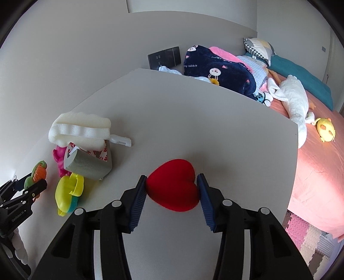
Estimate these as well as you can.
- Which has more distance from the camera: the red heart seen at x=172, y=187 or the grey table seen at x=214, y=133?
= grey table
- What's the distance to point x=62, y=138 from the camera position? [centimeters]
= 11.1
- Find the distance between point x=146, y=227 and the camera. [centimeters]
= 11.5
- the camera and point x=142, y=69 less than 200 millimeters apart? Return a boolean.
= false
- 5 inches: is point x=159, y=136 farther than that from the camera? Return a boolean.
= true
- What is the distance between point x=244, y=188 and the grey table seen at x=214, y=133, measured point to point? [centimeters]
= 8.7
